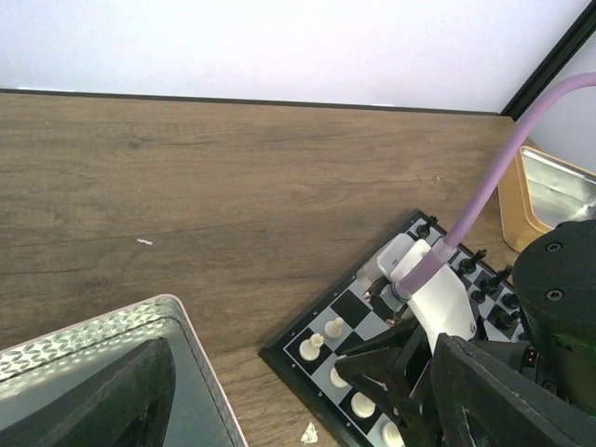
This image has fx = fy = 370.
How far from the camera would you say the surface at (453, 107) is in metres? Close to 0.751 metres.
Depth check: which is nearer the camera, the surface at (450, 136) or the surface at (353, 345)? The surface at (353, 345) is closer to the camera.
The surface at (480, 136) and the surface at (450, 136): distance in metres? Looks like 0.077 metres.
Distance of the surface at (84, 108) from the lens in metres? 0.456 metres or so.
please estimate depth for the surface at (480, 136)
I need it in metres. Its depth is about 0.680 metres.
